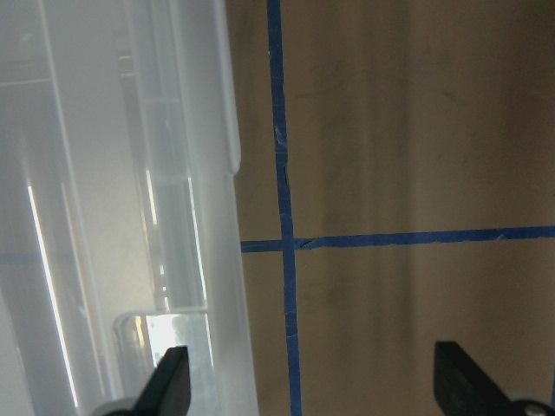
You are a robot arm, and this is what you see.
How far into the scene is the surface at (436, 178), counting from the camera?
12.7 in.
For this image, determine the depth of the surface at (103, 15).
11.8 in.
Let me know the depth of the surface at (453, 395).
5.1 in.
